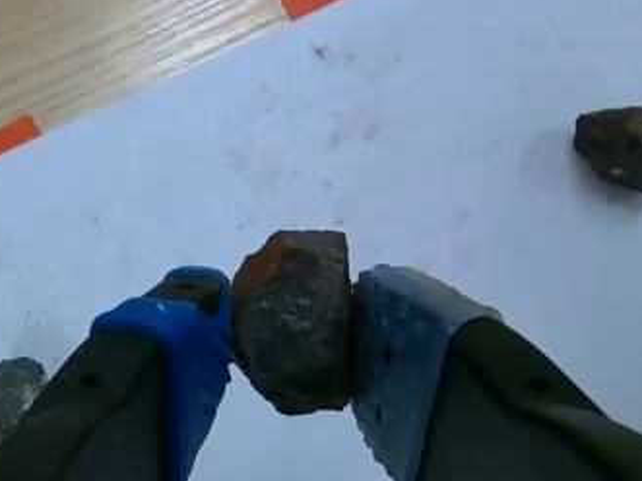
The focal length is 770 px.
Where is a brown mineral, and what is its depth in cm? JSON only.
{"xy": [293, 315], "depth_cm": 13.3}
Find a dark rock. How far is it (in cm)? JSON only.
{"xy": [619, 150], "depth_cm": 21.3}
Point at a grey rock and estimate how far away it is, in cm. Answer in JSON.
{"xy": [2, 400], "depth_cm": 19.3}
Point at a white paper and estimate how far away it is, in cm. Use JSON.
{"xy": [450, 80], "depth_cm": 22.9}
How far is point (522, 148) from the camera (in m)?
0.227
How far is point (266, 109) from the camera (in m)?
0.226
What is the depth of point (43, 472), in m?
0.085
